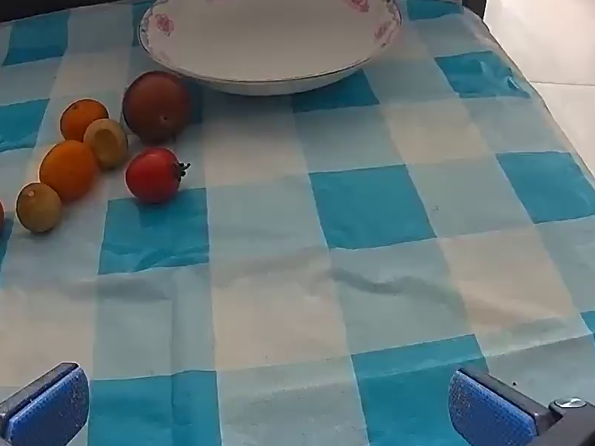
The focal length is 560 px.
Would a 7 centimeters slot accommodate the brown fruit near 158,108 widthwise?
yes
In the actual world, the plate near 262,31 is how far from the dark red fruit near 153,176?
17.7 centimeters
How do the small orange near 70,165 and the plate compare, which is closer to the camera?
the small orange
